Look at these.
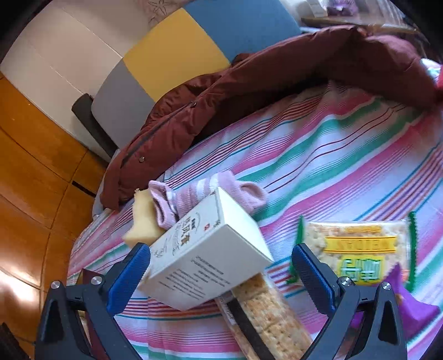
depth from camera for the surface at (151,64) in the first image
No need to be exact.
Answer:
Somewhere near 536 mm.
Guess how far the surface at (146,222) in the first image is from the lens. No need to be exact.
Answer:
It's roughly 161 mm from the lens.
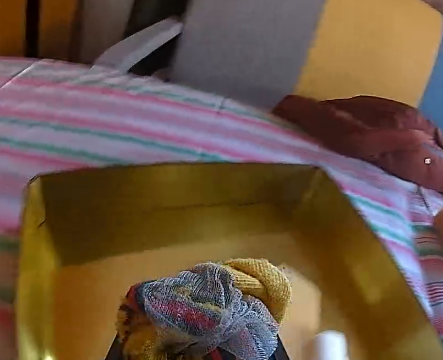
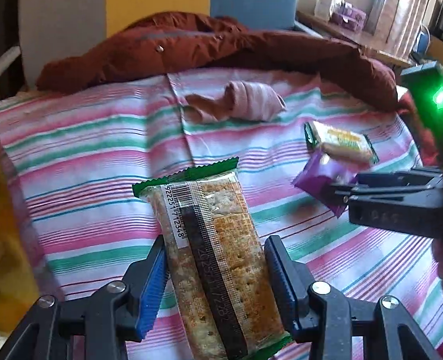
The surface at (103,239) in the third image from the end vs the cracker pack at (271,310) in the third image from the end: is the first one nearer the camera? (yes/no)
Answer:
No.
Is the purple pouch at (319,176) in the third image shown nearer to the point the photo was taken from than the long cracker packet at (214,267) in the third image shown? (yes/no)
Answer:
No.
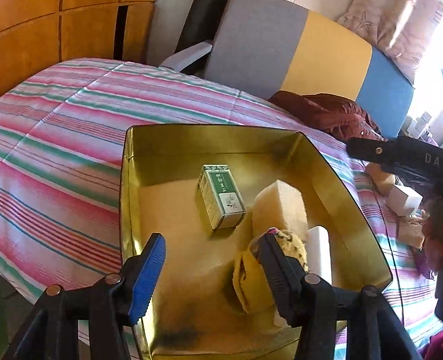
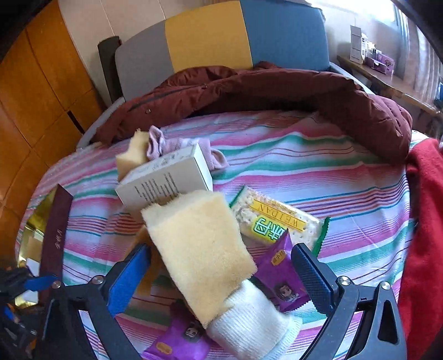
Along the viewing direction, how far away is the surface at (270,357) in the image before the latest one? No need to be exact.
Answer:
Maybe 146 mm.
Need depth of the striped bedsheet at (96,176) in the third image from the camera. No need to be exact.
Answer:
226 mm.
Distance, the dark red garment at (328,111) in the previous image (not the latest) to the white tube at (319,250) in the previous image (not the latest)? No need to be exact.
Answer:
I get 370 mm.
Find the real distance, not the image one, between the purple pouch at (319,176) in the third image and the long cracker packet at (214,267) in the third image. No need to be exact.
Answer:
About 158 mm, straight-line.
